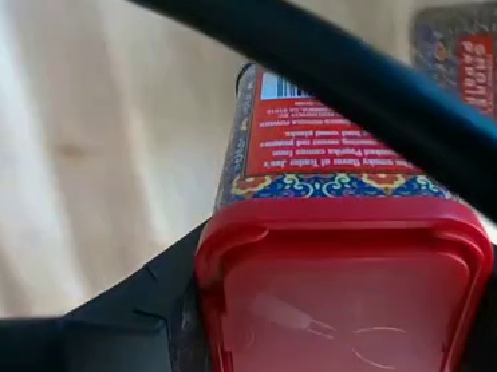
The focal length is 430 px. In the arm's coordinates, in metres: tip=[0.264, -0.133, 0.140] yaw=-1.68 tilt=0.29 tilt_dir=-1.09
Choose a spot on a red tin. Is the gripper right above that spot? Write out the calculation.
Red tin: at (343, 253)
Where the gripper would land: (324, 229)
Gap right in the picture ≈ -0.010 m (as if seen from straight overhead; perspective puts the point's pixel right of the landing spot)
Gap up in the picture ≈ 0.012 m (as if seen from straight overhead; perspective puts the point's pixel below the landing spot)
Picture right, in the arm's axes = (cos(yaw), sin(yaw)) = (cos(-1.68), sin(-1.68)) = (-0.109, -0.994)
Picture up, in the arm's axes = (-sin(yaw), cos(yaw)) = (0.994, -0.109)
Move = gap right * picture right + gap up * picture up = -0.010 * (-0.109, -0.994) + 0.012 * (0.994, -0.109) = (0.013, 0.009) m
New position = tip + move = (0.264, -0.133) + (0.013, 0.009) = (0.277, -0.124) m
Distance to move = sqrt(0.013^2 + 0.009^2) = 0.016 m
Lined up (within 0.02 m)? 0.016 < 0.02, so yes
